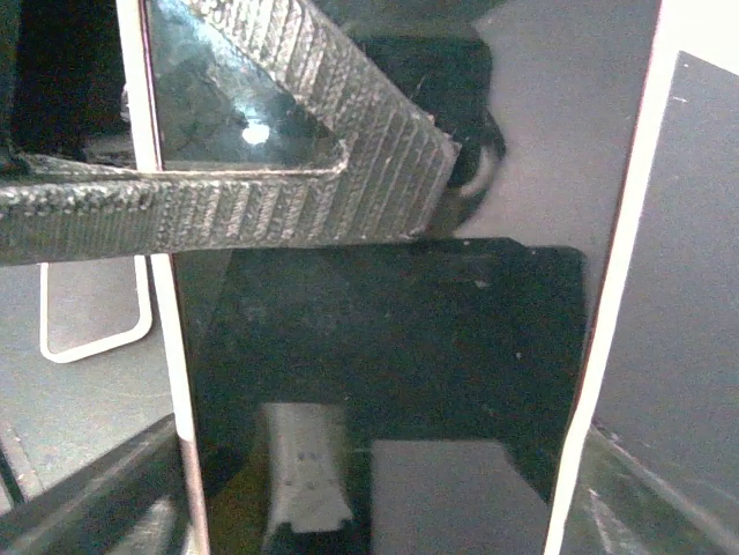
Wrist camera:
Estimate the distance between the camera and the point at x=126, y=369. 32 centimeters.
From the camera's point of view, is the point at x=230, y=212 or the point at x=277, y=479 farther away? The point at x=277, y=479.
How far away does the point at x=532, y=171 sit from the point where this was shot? 7 centimeters.
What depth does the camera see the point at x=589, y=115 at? 7 centimeters.
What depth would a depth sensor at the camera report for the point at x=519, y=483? 9 centimeters.
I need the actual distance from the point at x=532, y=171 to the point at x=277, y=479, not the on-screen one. 8 centimeters.
